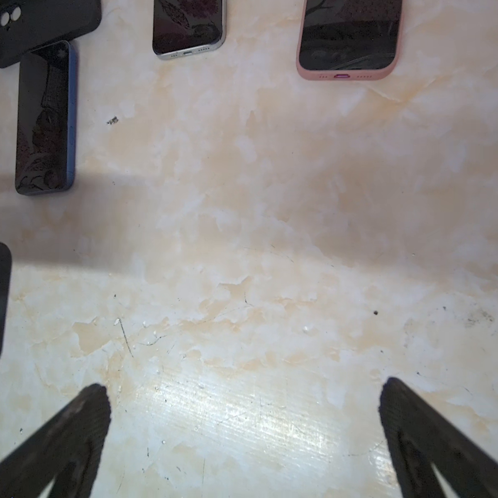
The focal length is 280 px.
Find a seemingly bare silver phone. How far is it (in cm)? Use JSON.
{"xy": [189, 26], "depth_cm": 25.2}
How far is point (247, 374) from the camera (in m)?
0.215
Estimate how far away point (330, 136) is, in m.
0.216
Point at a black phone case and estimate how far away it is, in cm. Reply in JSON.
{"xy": [51, 21], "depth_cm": 30.3}
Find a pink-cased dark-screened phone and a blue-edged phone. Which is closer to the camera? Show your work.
Pink-cased dark-screened phone: pixel (350, 35), depth ≈ 21.2 cm
Blue-edged phone: pixel (48, 66), depth ≈ 29.2 cm
Depths: 21.2 < 29.2
Answer: pink-cased dark-screened phone
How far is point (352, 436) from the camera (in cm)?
19.1
